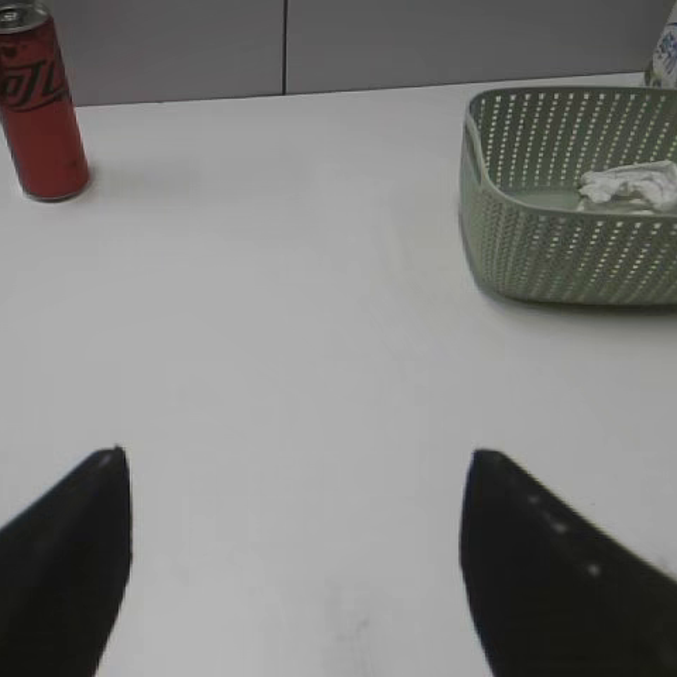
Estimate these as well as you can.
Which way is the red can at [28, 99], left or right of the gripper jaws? left
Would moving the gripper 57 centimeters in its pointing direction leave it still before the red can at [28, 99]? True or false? false
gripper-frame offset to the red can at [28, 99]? left: 17.8 centimeters, up: 3.9 centimeters, forward: 40.2 centimeters
